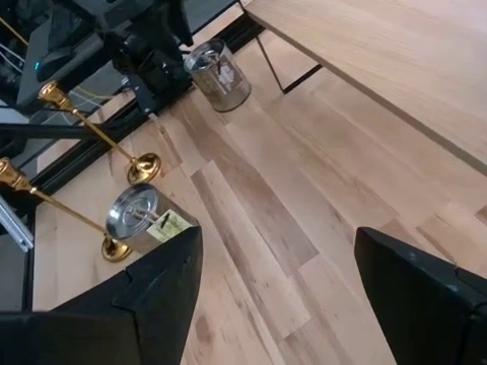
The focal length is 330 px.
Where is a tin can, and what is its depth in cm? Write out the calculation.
Position in the image: (147, 219)
Edge pixels: (129, 247), (167, 198)
Span in pixels = sqrt((167 - 129)**2 + (247 - 198)**2) = 62 px
True span ~ 6.9 cm
Distance = focal length * true span / span in pixels = 330 * 6.9 / 62 = 36.7 cm
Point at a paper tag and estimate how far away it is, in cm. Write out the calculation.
Position in the image: (171, 223)
Edge pixels: (157, 239), (179, 217)
Span in pixels = sqrt((179 - 157)**2 + (239 - 217)**2) = 31 px
True span ~ 3.6 cm
Distance = focal length * true span / span in pixels = 330 * 3.6 / 31 = 38.3 cm
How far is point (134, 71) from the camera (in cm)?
60.2
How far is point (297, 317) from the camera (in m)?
0.324
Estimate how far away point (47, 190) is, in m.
0.669
